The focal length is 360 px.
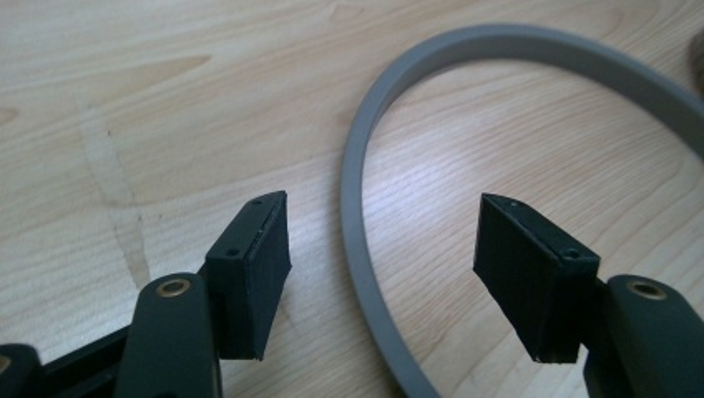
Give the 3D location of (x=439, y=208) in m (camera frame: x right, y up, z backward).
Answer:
(0.035, -0.004, -0.144)

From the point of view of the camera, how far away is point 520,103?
0.586ft

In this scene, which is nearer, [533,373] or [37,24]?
[533,373]

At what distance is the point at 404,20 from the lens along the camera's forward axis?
0.190m

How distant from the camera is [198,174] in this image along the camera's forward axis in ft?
0.434

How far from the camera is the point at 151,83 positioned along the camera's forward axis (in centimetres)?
14.6

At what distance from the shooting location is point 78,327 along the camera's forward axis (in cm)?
10.5

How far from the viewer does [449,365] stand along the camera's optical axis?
0.389 ft

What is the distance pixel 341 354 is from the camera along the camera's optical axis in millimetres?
115

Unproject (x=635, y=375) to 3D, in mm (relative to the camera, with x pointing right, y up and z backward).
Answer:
(41, -25, -52)

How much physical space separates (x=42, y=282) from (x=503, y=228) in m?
0.134

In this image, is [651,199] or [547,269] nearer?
[547,269]

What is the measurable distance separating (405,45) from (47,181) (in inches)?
6.35

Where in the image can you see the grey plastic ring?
(366, 274)

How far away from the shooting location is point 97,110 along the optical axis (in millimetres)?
136

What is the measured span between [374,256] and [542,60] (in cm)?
14.9

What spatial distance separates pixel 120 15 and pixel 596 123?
0.762 ft

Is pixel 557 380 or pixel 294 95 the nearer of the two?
pixel 557 380
